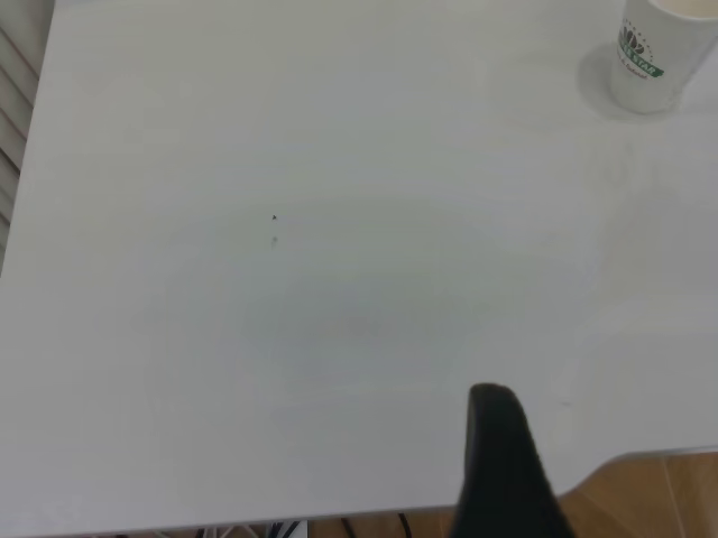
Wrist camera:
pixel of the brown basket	Not visible.
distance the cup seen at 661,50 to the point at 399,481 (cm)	36.7
